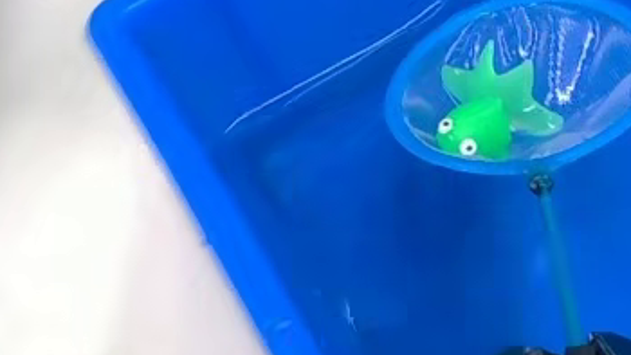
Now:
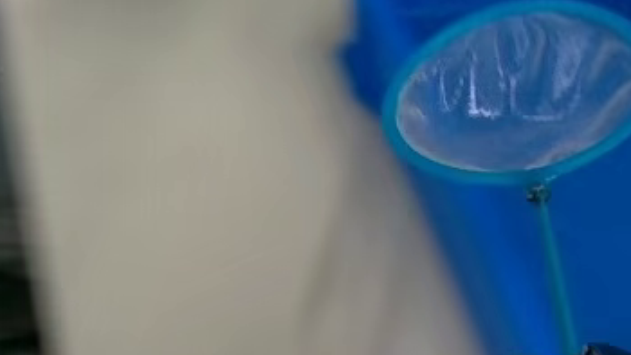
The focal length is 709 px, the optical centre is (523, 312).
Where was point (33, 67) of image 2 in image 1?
out of view
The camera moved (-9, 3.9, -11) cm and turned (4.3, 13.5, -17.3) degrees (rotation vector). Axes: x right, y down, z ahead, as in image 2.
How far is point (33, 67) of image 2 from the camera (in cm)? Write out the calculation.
In image 1: out of view, so can't triangulate
Depth ~ 29.7 cm
